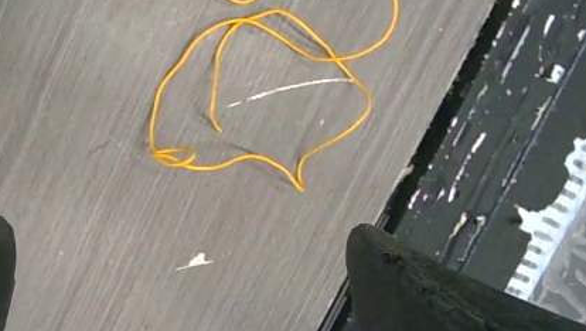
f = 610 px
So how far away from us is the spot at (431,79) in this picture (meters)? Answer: Roughly 0.403 meters from the viewpoint.
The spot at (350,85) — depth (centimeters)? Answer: Looks like 38.2 centimeters.
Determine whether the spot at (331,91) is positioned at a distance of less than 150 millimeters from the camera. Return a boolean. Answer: False
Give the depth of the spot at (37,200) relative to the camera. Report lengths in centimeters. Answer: Depth: 32.8 centimeters.
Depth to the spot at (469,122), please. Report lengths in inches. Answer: It's roughly 16.6 inches from the lens.
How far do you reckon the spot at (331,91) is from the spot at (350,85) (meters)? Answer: Close to 0.012 meters.
